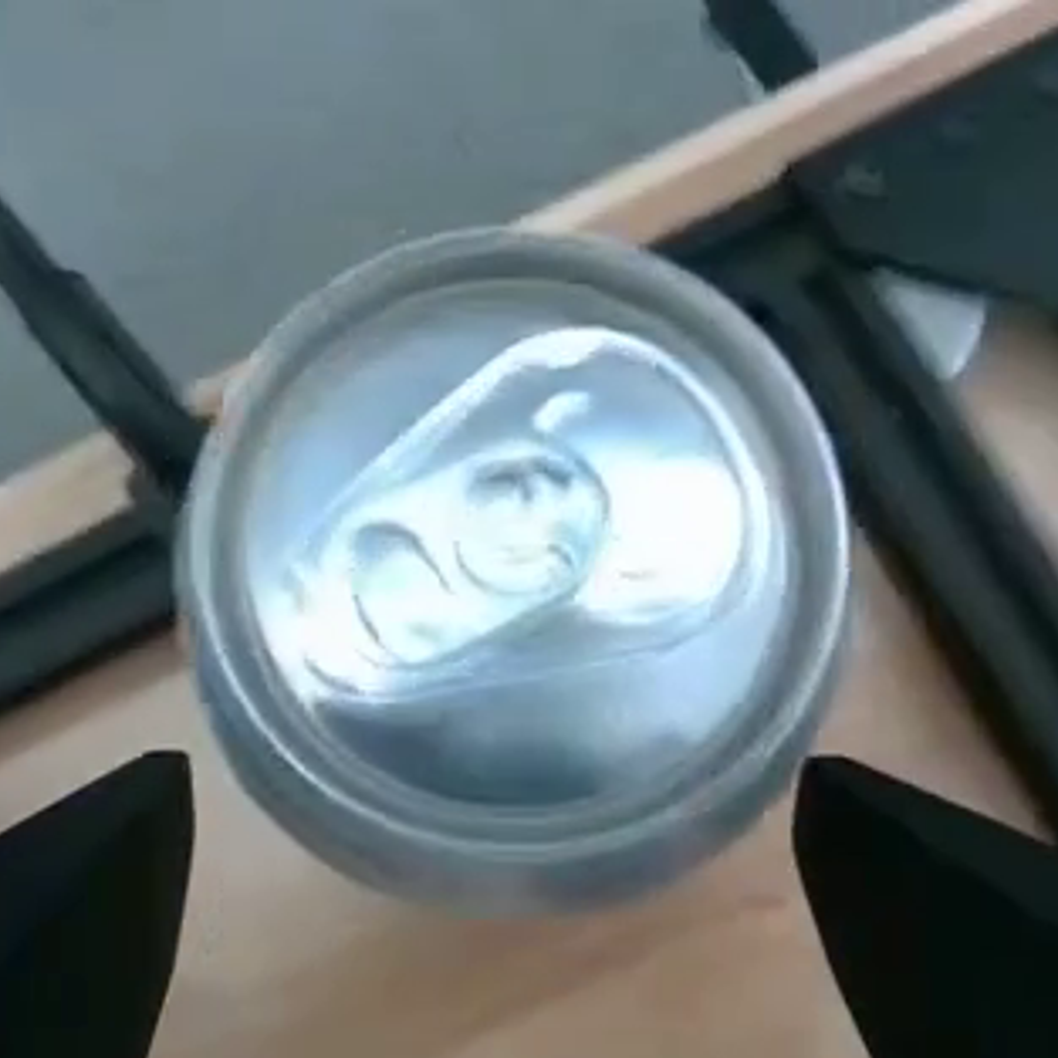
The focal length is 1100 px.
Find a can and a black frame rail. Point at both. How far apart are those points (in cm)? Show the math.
Can: pixel (515, 539), depth: about 10.8 cm
Black frame rail: pixel (1005, 190), depth: about 17.6 cm
Offset across the image: about 10.6 cm
Depth offset = 17.6 - 10.8 = 6.8 cm
Straight-line distance = sqrt(offset across the image^2 + depth offset^2) = sqrt(10.6^2 + 6.8^2) = 12.6 cm
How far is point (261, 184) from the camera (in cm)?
106.3
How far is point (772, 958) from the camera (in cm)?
18.9
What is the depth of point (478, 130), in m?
1.055
